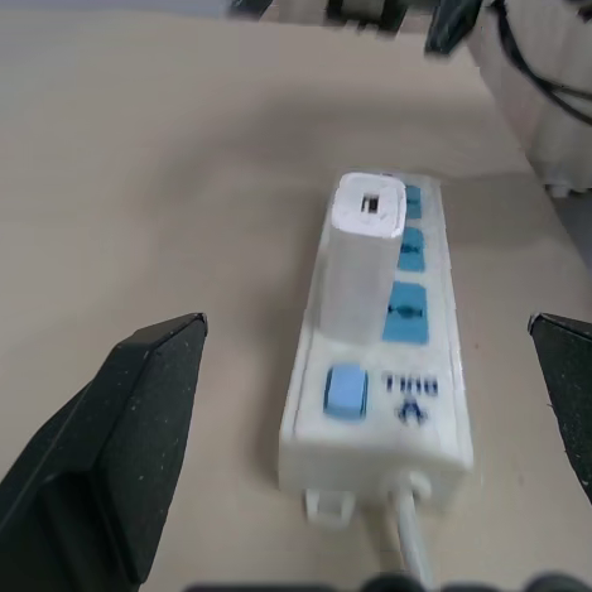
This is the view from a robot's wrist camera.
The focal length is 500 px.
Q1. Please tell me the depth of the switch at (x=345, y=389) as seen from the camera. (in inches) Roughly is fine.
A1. roughly 6 inches

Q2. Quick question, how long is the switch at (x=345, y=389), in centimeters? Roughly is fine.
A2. roughly 2 centimeters

